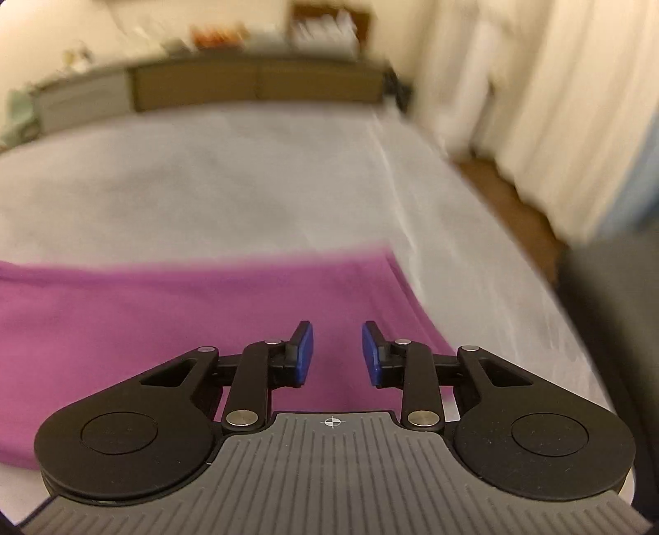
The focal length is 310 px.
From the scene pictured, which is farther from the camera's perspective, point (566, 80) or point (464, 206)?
point (566, 80)

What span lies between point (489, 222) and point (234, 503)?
410 mm

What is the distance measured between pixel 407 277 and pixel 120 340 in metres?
0.26

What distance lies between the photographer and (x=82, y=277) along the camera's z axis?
0.731ft

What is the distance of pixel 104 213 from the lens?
0.29m

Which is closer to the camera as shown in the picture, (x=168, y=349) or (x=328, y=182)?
(x=168, y=349)

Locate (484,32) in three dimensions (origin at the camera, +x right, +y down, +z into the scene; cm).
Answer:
(74.0, -116.1, 107.7)

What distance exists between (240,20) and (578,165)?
1892 millimetres

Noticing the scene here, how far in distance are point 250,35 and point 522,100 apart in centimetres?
150.9

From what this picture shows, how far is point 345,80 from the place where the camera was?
127.5 cm

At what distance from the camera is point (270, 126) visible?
0.47 metres

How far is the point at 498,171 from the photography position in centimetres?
160.6

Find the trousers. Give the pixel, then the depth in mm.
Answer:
(164, 320), 212 mm

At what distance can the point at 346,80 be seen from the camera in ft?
4.19

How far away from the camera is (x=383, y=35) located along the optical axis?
1434 mm

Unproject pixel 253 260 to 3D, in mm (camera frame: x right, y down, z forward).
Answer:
(-75, -4, 275)

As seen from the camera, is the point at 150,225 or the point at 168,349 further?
the point at 150,225

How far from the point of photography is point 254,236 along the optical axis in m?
0.30
